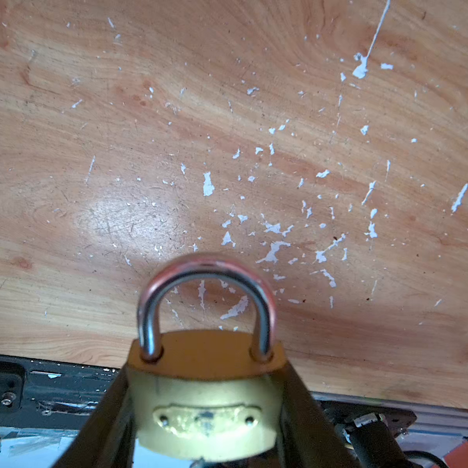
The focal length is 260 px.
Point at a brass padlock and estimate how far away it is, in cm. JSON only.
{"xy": [206, 389], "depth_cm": 7.4}
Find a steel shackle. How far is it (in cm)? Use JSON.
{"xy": [195, 265], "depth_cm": 7.3}
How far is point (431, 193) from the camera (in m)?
0.26
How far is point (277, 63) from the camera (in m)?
0.19
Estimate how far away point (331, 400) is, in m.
0.40
